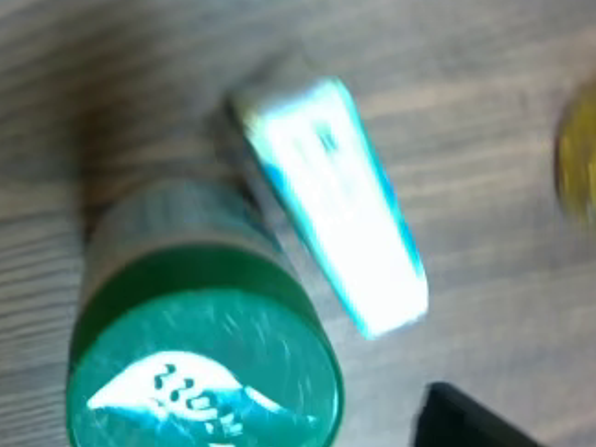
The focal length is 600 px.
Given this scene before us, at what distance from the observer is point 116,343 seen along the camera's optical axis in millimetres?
123

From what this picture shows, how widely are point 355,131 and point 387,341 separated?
116mm

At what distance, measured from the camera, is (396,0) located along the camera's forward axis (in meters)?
0.198

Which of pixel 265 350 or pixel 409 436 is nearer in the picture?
pixel 265 350

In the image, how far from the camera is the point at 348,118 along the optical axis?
156 millimetres

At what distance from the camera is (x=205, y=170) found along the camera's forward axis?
0.202 meters

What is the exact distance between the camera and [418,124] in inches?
8.50

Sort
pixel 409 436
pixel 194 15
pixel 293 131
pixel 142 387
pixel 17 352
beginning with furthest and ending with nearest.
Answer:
pixel 409 436 > pixel 17 352 > pixel 194 15 > pixel 293 131 > pixel 142 387

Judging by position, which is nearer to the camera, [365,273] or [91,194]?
[365,273]

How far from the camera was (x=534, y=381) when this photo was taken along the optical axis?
27.3 cm

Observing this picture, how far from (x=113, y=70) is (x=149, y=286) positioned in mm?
87

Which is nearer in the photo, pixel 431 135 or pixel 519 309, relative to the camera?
pixel 431 135

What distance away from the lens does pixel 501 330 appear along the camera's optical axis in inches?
10.19

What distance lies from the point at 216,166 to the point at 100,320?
0.088 meters

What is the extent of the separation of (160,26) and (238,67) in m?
0.028

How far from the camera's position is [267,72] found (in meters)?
0.196

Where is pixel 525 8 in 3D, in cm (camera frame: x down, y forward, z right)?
(-7.1, 21.0, 7.3)

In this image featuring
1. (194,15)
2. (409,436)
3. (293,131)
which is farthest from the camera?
(409,436)

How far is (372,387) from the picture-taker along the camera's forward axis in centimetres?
25.4

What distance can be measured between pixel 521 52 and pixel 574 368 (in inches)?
5.44

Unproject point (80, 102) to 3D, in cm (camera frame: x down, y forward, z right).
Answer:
(-3.9, 18.3, -7.0)

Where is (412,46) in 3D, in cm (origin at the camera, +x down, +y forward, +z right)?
(-5.8, 20.5, 3.7)

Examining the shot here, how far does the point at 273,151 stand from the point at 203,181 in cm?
5.5
